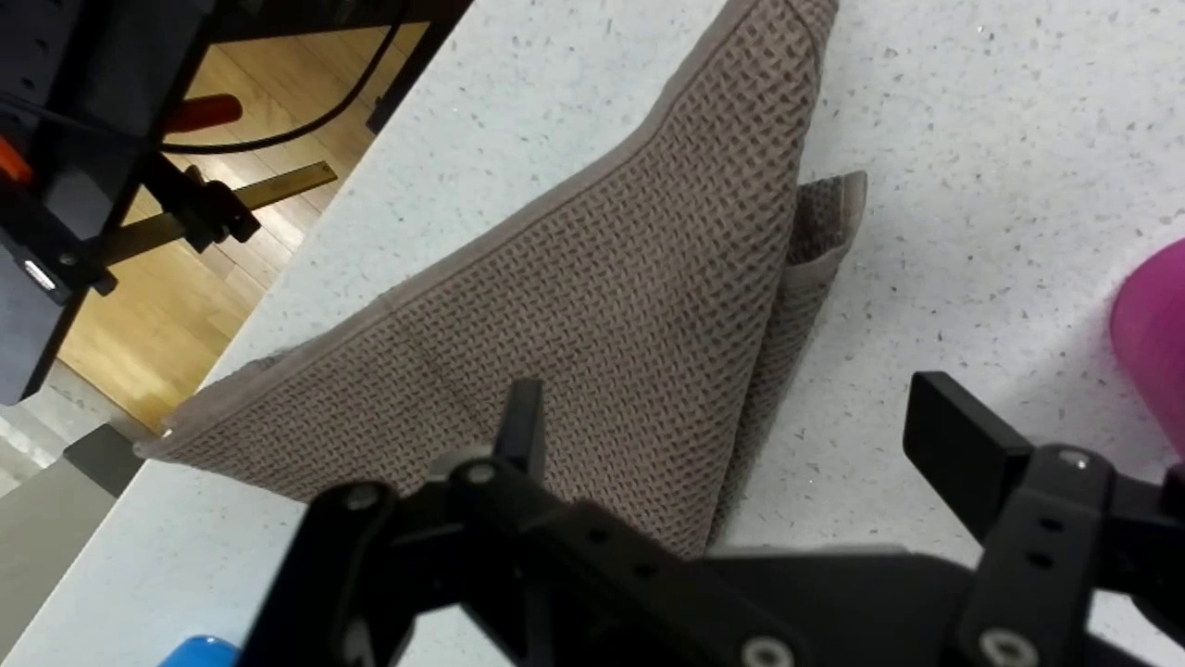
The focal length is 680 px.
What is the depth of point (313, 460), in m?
0.287
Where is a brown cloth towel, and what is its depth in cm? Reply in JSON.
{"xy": [635, 295], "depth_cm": 22.6}
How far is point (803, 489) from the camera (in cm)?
27.3
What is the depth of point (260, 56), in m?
1.164
